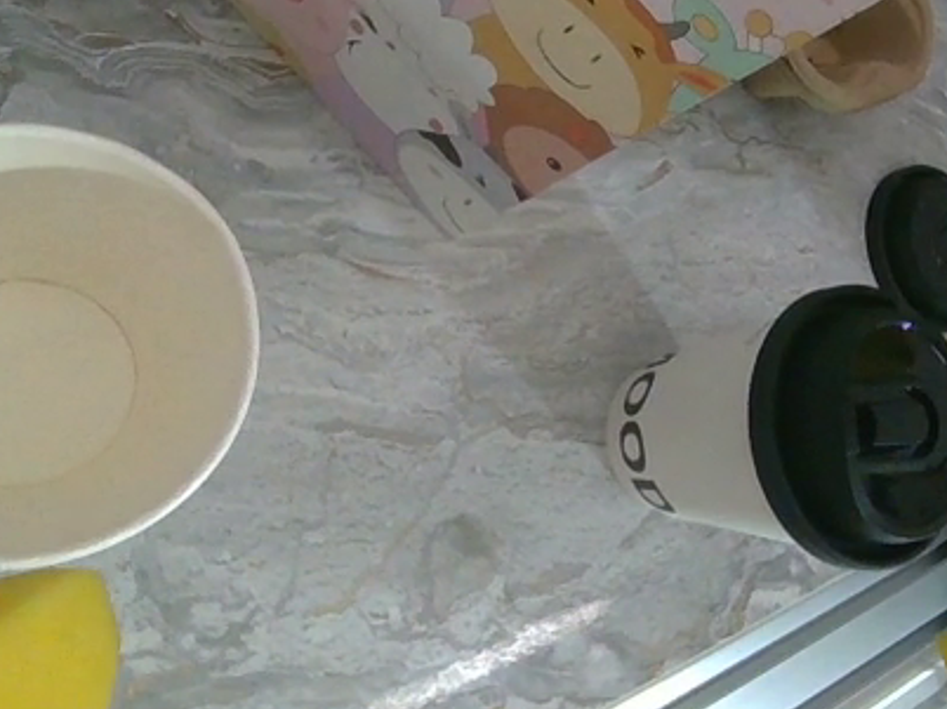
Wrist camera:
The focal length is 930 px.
Query: After a horizontal flip of this photo, the gripper would be on which side of the lid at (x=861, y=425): left or right? Format: JSON
Result: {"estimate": "right"}
Query: Pushing the paper cup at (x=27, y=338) from its left side in the image, would it travel toward the edge or the middle of the photo? Format: JSON
Result: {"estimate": "the middle"}
Query: If a push sent the paper cup sliding toward the lid, which direction would it head from the camera's viewpoint, right or left? Format: JSON
Result: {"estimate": "right"}
